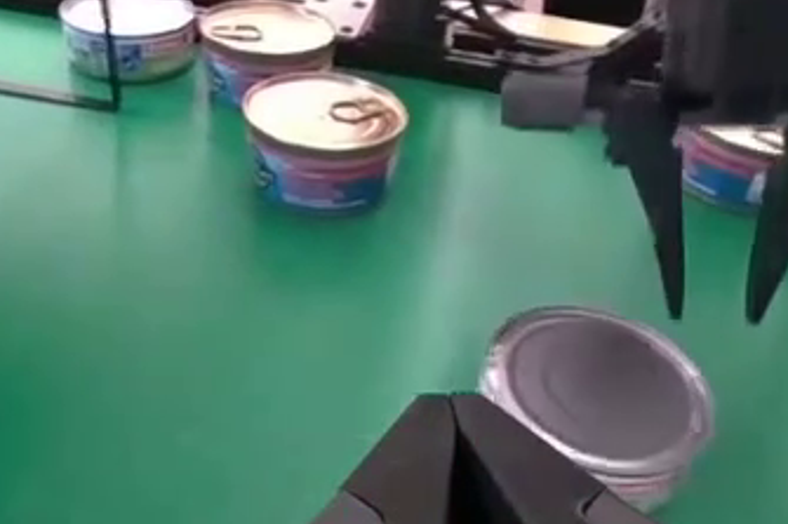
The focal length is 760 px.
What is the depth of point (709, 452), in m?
0.304
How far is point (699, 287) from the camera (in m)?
0.390
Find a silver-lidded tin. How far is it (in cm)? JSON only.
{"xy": [598, 384], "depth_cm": 26.6}
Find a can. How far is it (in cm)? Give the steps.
Position in the image: (325, 123)
Opposite edges: (250, 142), (398, 142)
Size in pixels = 398 − 250 = 148 px
True size ≈ 7.5 cm
Depth = focal length × true size / size in pixels = 760 × 7.5 / 148 = 38.5 cm
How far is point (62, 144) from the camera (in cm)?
43.1
